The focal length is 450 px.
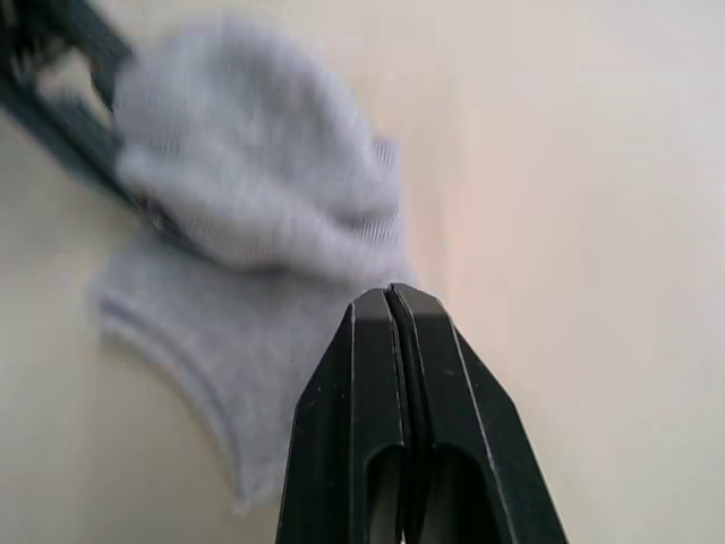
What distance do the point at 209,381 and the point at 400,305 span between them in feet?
0.188

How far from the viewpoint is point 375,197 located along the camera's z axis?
0.116 m

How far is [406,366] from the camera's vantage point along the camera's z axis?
0.217ft

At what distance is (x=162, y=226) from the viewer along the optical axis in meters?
0.122

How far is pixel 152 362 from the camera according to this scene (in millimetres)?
109

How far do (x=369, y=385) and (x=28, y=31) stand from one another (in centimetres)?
14.7

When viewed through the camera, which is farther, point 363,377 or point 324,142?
point 324,142

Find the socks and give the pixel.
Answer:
[250,171]

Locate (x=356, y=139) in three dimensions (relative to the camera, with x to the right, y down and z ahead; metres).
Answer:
(-0.002, -0.035, 0.119)

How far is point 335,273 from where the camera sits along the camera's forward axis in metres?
0.109

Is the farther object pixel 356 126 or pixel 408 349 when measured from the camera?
pixel 356 126

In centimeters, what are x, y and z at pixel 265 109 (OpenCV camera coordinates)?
(-2.7, -4.5, 12.4)

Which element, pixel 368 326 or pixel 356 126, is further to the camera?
pixel 356 126

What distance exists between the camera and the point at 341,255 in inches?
4.27

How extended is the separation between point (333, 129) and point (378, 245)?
3.4 centimetres

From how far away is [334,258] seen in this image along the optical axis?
108 millimetres

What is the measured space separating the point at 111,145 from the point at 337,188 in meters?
0.066

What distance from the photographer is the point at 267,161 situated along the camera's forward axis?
0.119 m
